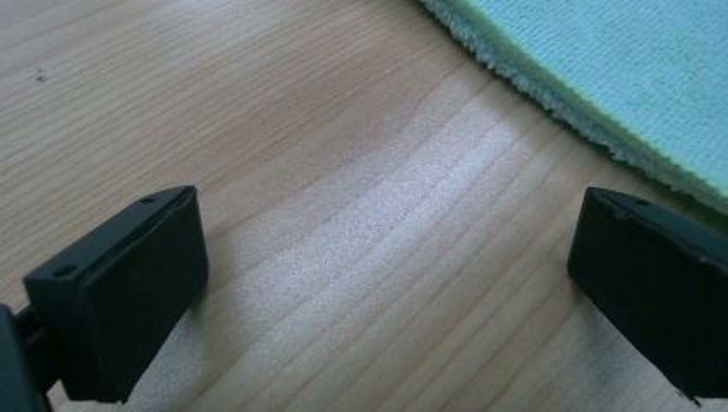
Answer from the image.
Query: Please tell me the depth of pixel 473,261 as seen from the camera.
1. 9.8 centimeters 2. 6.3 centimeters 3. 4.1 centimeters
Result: 1.
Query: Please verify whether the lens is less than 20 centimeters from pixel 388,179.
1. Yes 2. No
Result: 1.
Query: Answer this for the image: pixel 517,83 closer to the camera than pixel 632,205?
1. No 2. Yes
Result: 1.
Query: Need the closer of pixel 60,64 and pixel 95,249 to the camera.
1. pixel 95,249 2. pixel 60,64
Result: 1.
